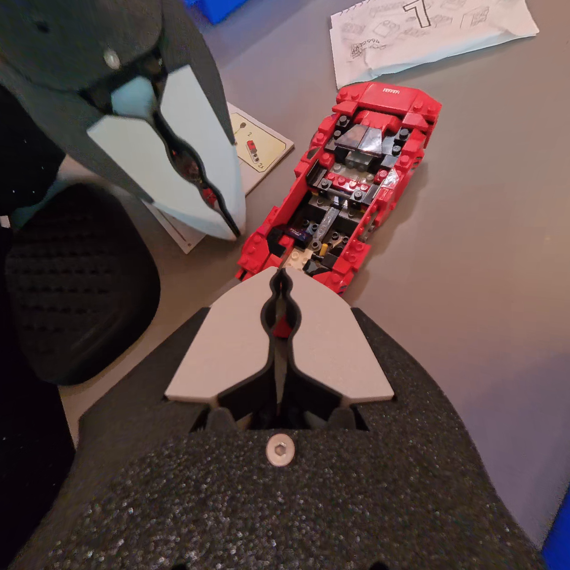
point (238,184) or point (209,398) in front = point (209,398)
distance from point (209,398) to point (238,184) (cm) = 13
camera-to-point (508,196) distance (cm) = 14
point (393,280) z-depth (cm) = 15
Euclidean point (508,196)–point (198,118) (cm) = 19
